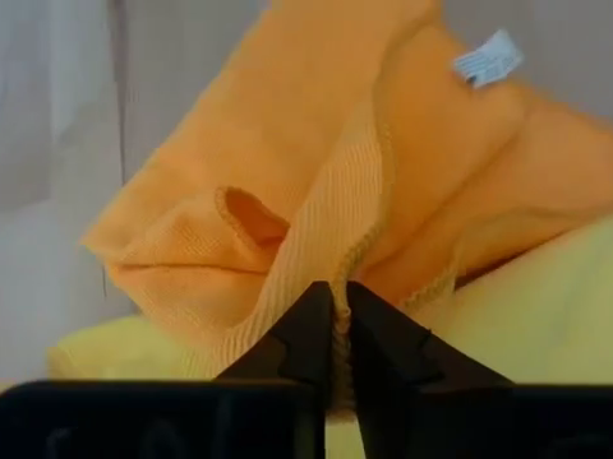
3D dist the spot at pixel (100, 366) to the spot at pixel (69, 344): 0.022 metres
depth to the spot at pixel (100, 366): 0.185 metres
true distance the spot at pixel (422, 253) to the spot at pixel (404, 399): 0.110 metres
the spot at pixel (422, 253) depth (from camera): 0.165 metres
